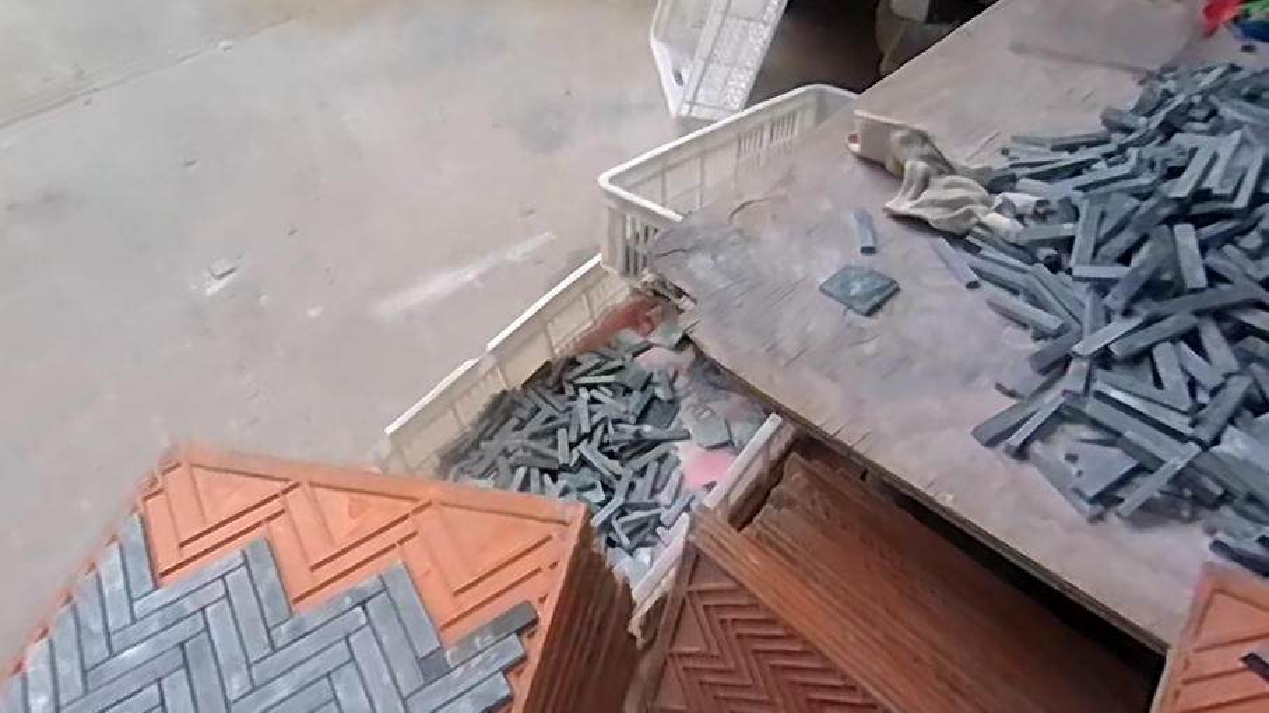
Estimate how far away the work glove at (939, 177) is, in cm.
75.7
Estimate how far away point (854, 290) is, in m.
0.690
